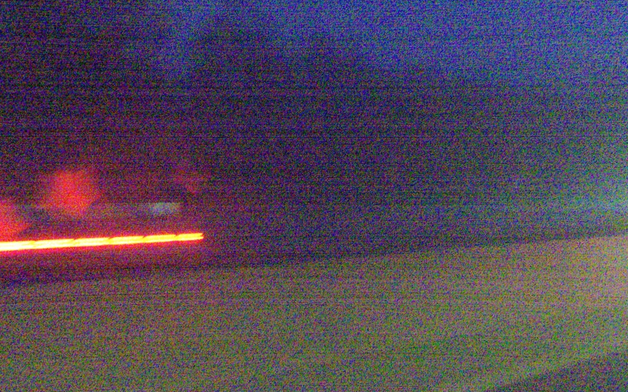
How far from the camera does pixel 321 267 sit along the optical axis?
3.24 metres

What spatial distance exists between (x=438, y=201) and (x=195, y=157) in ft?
65.8

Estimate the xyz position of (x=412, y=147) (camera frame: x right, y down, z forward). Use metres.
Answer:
(9.11, -4.31, 47.42)

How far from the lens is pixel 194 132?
4031cm

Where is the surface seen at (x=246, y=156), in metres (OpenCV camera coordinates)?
(-4.96, -2.84, 38.12)

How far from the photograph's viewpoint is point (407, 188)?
144 feet

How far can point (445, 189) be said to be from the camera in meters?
45.2

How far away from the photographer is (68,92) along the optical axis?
34.3 m

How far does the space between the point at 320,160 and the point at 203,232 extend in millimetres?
33025

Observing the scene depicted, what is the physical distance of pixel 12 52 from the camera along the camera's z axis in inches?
1514

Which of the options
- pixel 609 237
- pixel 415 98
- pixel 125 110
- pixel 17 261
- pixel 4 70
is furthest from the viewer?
pixel 415 98

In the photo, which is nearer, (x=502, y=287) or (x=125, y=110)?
(x=502, y=287)

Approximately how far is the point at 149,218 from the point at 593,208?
26223 millimetres

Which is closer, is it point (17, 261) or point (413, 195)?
point (17, 261)

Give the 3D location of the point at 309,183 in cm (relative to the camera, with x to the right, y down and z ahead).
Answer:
(-37, -91, 3944)

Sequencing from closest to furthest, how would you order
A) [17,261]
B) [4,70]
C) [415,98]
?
[17,261]
[4,70]
[415,98]

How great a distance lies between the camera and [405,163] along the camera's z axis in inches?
1747

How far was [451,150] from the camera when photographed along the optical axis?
1878 inches

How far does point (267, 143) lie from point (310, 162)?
3.54 meters

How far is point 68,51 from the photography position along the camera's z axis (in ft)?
138

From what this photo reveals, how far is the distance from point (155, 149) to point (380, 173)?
1858cm

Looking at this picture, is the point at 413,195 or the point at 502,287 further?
the point at 413,195

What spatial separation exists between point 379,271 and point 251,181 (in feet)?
110
